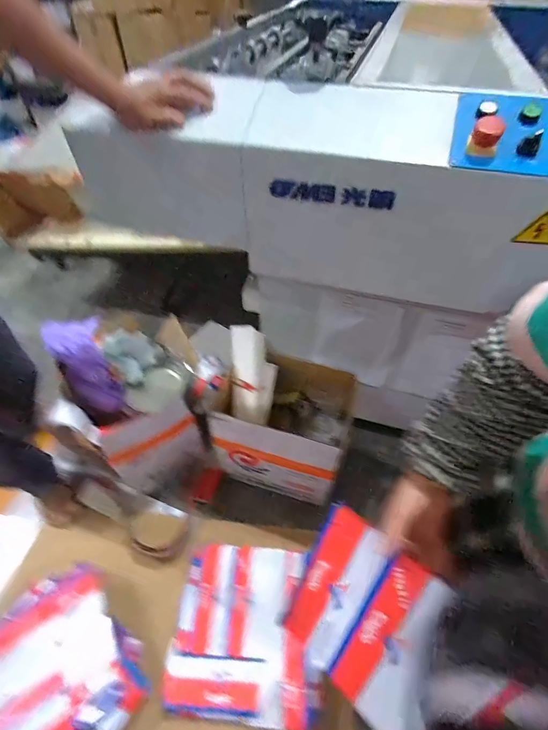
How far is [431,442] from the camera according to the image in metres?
0.422

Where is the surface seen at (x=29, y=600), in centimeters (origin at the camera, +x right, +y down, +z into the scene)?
(-65.8, 63.3, 91.7)

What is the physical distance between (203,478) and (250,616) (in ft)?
1.400

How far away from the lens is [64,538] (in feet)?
3.712

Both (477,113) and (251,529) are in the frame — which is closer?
(477,113)

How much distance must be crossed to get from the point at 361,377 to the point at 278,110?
0.669 m

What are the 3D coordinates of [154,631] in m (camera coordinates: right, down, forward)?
(-0.324, 0.725, 0.926)

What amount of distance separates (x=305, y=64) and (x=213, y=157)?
25.8 centimetres

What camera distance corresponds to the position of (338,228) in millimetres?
593

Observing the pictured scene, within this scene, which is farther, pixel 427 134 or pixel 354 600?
pixel 427 134

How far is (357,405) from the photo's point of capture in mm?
1055

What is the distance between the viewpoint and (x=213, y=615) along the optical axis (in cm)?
88.5

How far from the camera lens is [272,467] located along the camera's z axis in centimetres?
98.6

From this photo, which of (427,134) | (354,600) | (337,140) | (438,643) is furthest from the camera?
(337,140)

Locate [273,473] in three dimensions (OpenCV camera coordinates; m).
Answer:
(-0.001, 0.322, 1.011)

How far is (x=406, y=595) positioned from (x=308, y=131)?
82.3 centimetres

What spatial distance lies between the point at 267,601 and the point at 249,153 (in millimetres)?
1029

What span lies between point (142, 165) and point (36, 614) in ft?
3.573

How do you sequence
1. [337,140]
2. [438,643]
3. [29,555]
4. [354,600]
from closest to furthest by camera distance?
[438,643] < [354,600] < [337,140] < [29,555]

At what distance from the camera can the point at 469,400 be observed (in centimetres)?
39.7

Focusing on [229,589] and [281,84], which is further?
[229,589]

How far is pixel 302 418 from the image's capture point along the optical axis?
1120 mm

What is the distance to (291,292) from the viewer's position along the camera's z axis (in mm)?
820
